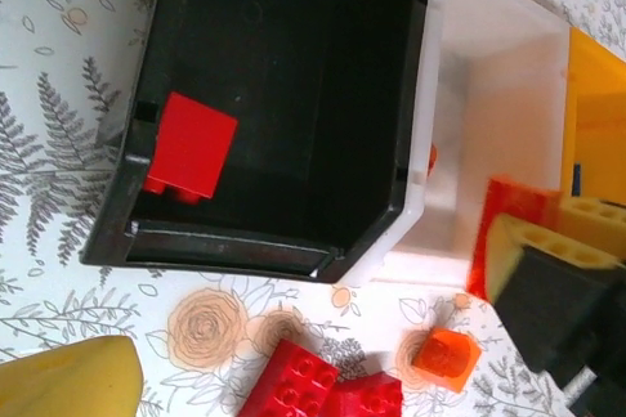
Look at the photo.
**how far is the yellow bin at (609, 97) in front of gripper along the direction its pointing
[A] 199 mm [B] 325 mm [C] 122 mm**
B

**Which side of the fingers is the yellow bin at (609, 97) on, and how far over?
[A] 186 mm left [B] 186 mm right**
B

